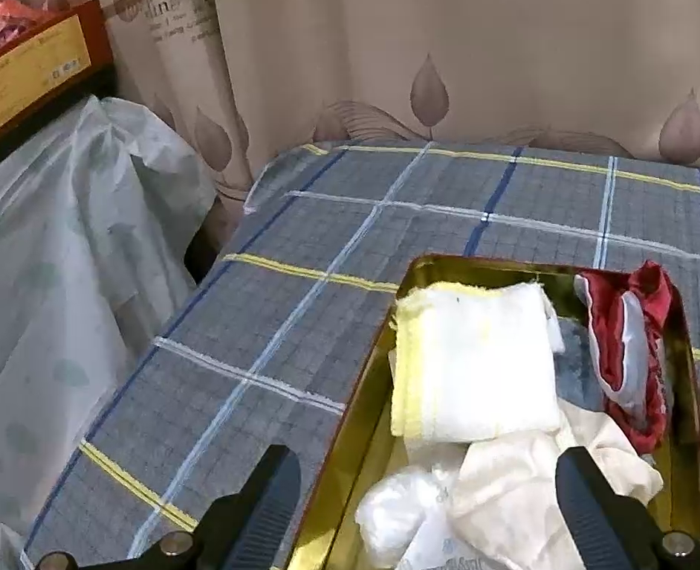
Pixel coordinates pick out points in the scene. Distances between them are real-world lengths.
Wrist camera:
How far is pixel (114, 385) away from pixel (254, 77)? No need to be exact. approximately 0.52 metres
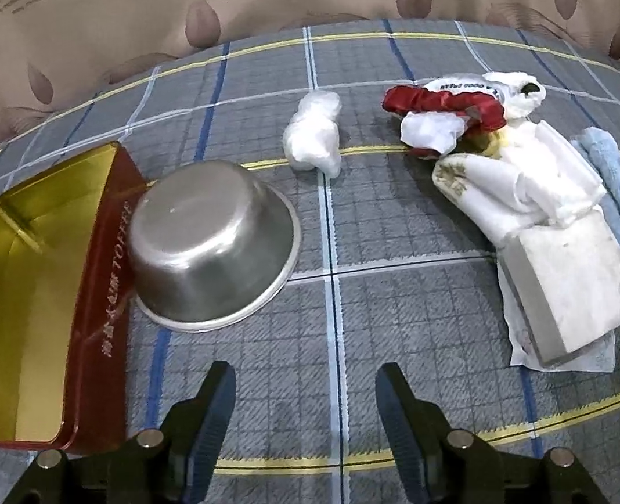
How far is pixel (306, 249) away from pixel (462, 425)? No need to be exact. approximately 0.14 metres
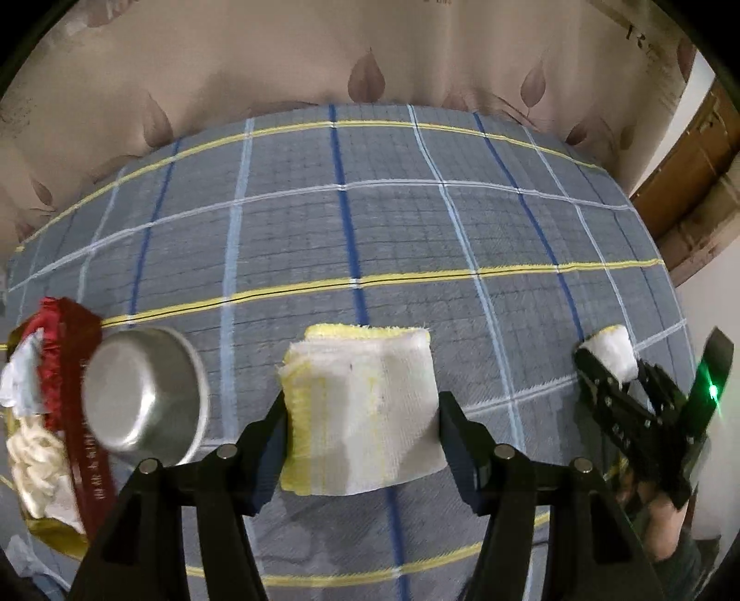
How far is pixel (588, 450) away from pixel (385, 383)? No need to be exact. approximately 0.22 metres
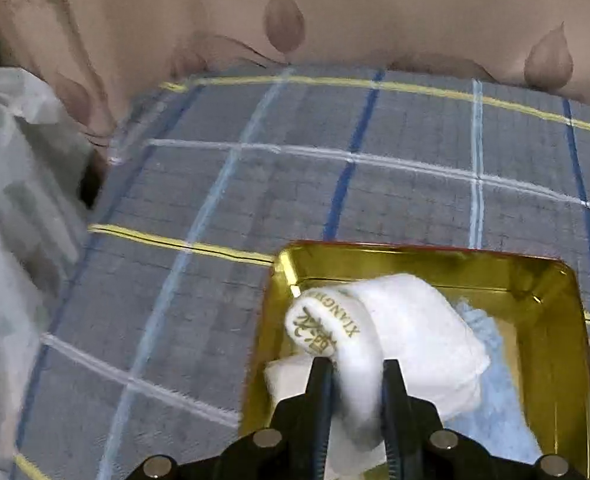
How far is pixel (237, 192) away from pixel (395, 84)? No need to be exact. approximately 0.20 metres
